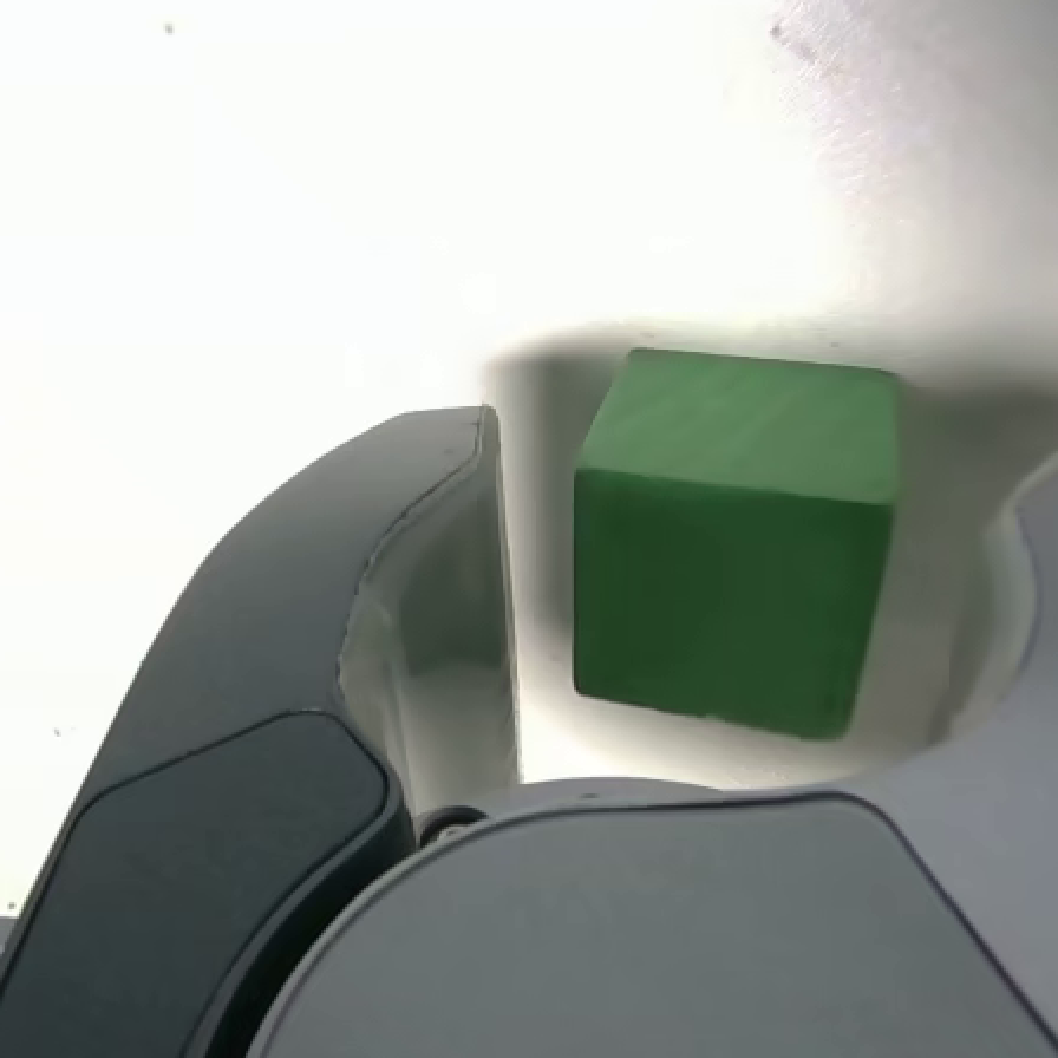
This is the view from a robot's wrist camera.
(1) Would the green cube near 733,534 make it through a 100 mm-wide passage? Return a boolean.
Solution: true
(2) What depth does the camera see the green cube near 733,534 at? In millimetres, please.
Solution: 115
